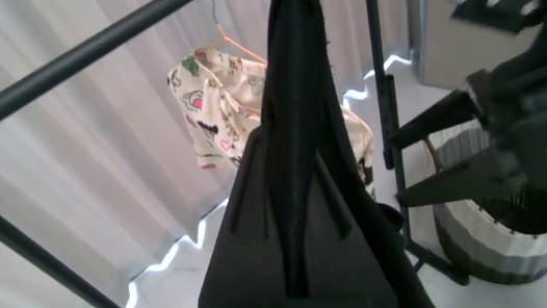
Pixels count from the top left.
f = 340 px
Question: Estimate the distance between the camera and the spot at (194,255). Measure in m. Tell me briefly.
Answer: About 1.53 m.

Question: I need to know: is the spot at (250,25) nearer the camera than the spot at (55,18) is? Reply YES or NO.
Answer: NO

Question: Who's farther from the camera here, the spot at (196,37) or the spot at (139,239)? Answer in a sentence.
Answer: The spot at (139,239) is further.

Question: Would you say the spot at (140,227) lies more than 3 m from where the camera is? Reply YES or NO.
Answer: NO

